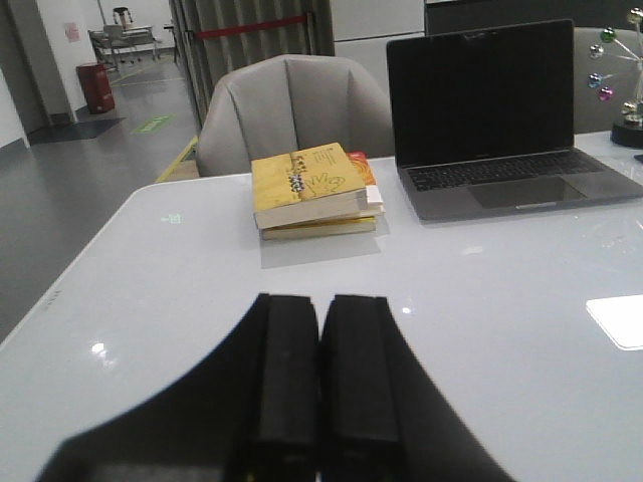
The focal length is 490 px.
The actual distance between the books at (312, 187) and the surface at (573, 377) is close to 15.0 inches.
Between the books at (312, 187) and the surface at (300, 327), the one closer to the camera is the surface at (300, 327).
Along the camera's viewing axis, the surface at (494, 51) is 31.7 inches out.
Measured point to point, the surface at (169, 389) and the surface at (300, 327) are 1.3 inches apart.
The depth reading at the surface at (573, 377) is 15.5 inches.
